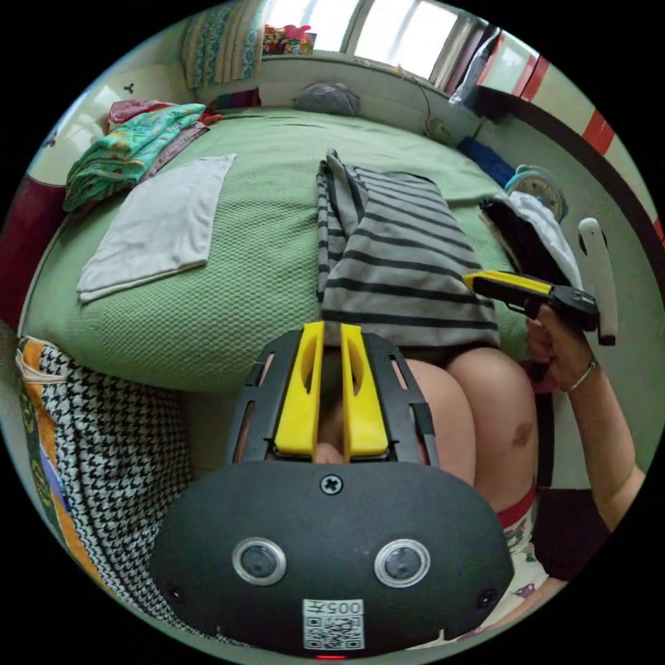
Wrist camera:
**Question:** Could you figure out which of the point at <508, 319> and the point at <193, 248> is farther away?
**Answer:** the point at <508, 319>

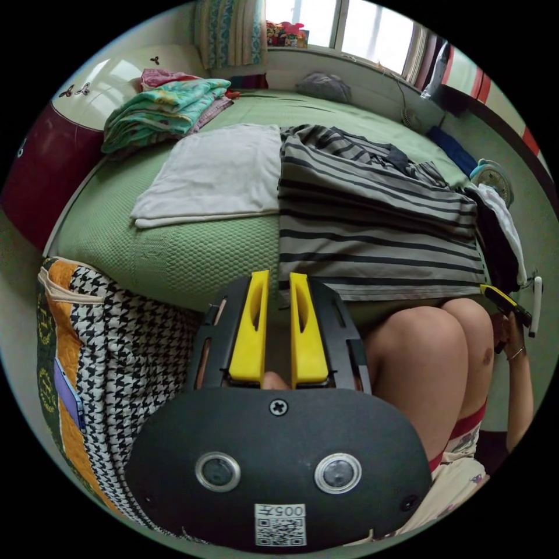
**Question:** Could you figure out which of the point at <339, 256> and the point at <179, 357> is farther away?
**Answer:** the point at <179, 357>

